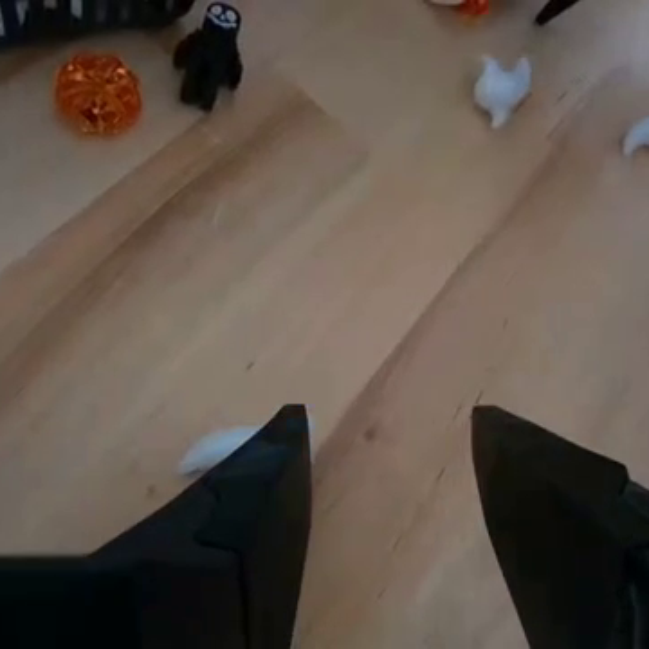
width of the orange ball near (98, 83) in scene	2.3 cm.
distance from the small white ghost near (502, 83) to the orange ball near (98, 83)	14.2 cm.
